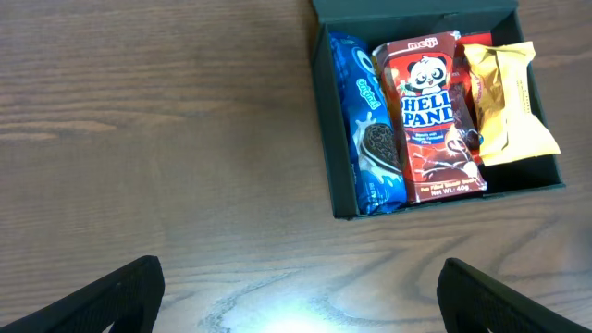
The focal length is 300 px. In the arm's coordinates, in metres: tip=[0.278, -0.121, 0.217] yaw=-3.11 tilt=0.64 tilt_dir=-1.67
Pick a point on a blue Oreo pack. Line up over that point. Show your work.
Blue Oreo pack: at (381, 193)
Where the gripper would land: (275, 237)
Error right in the picture ≈ 0.080 m
Error up in the picture ≈ 0.038 m
Picture right, in the arm's axes = (cos(yaw), sin(yaw)) = (cos(-3.11), sin(-3.11)) = (-1.000, -0.032)
Picture up, in the arm's axes = (-sin(yaw), cos(yaw)) = (0.032, -1.000)
Move = error right * picture right + error up * picture up = 0.080 * (-1.000, -0.032) + 0.038 * (0.032, -1.000) = (-0.079, -0.041) m
Goal = tip + move = (0.278, -0.121) + (-0.079, -0.041) = (0.199, -0.162) m
Distance to move = sqrt((-0.079)^2 + (-0.041)^2) = 0.089 m
Lined up already (within 0.02 m)? 0.089 >= 0.02, so no
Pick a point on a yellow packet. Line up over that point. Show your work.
Yellow packet: at (519, 139)
Where the gripper would land: (275, 237)
Error right in the picture ≈ 0.211 m
Error up in the picture ≈ 0.089 m
Picture right, in the arm's axes = (cos(yaw), sin(yaw)) = (cos(-3.11), sin(-3.11)) = (-1.000, -0.032)
Picture up, in the arm's axes = (-sin(yaw), cos(yaw)) = (0.032, -1.000)
Move = error right * picture right + error up * picture up = 0.211 * (-1.000, -0.032) + 0.089 * (0.032, -1.000) = (-0.208, -0.096) m
Goal = tip + move = (0.278, -0.121) + (-0.208, -0.096) = (0.070, -0.217) m
Distance to move = sqrt((-0.208)^2 + (-0.096)^2) = 0.229 m
Lined up already (within 0.02 m)? 0.229 >= 0.02, so no
